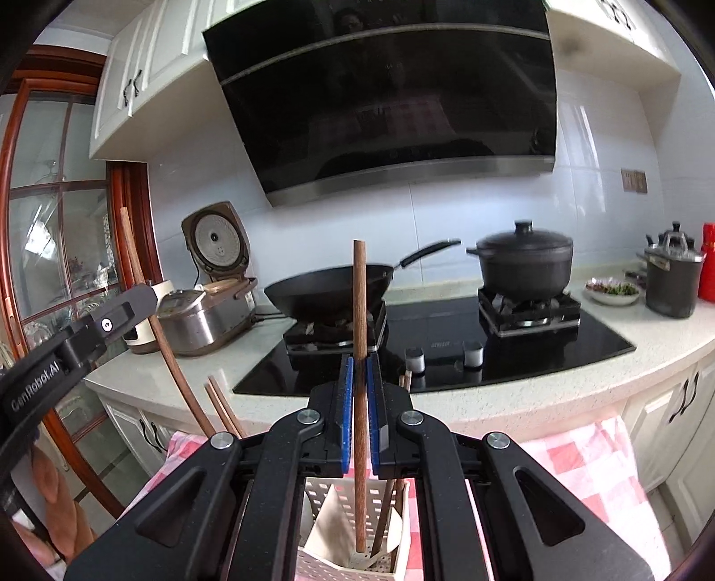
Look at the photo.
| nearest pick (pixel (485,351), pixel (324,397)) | pixel (324,397) |
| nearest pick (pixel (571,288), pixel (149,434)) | pixel (149,434) |
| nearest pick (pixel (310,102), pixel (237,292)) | pixel (310,102) |
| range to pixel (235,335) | 76.9 centimeters |
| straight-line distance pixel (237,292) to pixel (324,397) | 77.0 centimeters |
